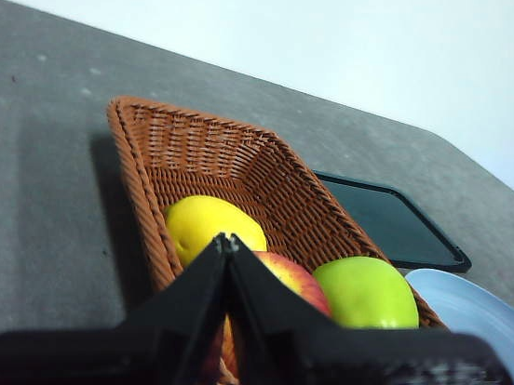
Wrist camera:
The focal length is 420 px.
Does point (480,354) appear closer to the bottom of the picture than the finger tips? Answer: yes
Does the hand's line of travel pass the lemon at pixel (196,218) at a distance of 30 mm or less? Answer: no
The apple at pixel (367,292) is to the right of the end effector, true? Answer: yes
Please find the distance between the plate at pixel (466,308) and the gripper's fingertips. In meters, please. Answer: approx. 0.417 m
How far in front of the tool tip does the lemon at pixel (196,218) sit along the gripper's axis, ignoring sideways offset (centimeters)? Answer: approx. 14.3 cm
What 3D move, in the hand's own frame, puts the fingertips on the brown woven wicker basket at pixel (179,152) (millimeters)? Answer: left: 48 mm, down: 65 mm, forward: 285 mm
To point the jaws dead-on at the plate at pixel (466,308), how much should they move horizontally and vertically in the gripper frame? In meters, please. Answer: right: 0.246 m, down: 0.223 m
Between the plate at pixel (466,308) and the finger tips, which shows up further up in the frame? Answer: the finger tips
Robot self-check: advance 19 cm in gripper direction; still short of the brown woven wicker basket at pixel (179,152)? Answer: yes
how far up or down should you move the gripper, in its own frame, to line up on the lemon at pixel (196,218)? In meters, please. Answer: down: 0.061 m
